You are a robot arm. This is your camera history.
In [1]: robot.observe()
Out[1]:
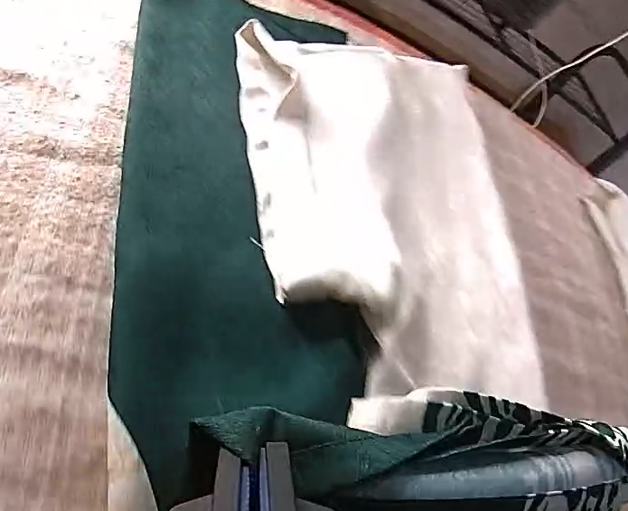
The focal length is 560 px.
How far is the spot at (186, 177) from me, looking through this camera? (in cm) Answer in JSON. {"result_cm": 23.4}
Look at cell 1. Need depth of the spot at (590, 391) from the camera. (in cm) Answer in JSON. {"result_cm": 32.9}
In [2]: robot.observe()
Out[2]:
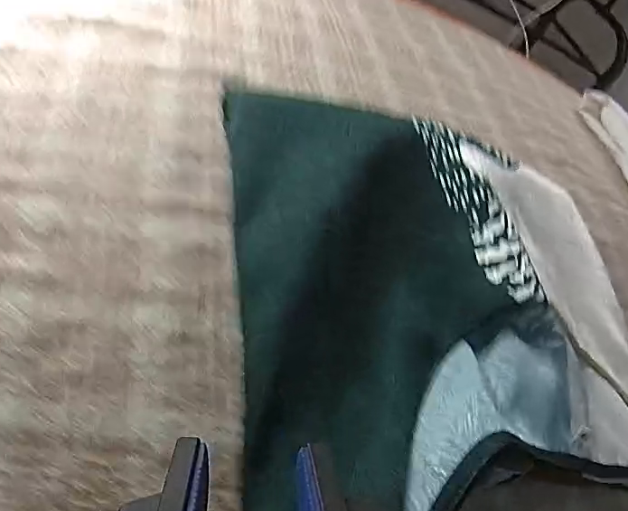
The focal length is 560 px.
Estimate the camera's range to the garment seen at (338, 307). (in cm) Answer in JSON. {"result_cm": 20.8}
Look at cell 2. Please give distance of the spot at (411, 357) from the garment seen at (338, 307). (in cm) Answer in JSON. {"result_cm": 3.3}
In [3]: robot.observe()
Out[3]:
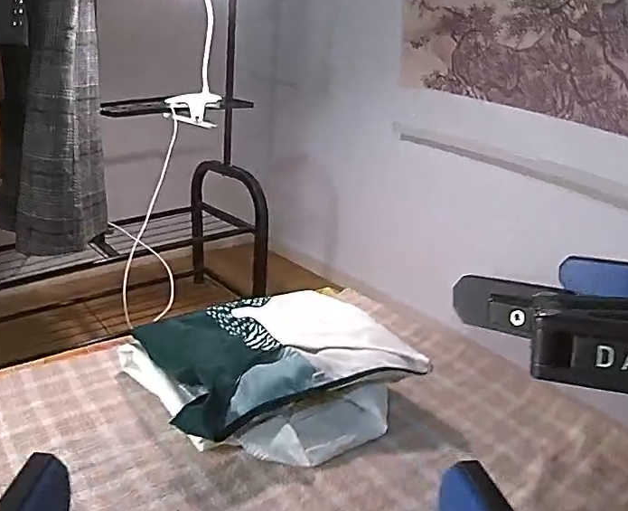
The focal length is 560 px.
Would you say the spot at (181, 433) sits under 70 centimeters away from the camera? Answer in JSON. {"result": true}
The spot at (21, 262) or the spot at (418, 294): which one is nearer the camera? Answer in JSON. {"result": "spot at (21, 262)"}
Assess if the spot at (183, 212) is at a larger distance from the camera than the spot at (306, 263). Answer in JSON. {"result": false}
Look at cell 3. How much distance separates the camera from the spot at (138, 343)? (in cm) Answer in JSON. {"result_cm": 56.0}
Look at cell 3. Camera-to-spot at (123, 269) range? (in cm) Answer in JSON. {"result_cm": 157.1}
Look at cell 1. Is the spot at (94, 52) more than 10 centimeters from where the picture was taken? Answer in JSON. {"result": true}
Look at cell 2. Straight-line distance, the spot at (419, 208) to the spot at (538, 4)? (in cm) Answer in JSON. {"result_cm": 161.1}
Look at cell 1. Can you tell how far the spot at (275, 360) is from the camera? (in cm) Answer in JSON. {"result_cm": 20.8}
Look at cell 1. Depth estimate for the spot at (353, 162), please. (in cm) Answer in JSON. {"result_cm": 30.5}
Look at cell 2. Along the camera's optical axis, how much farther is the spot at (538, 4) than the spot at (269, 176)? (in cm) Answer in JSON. {"result_cm": 126.4}
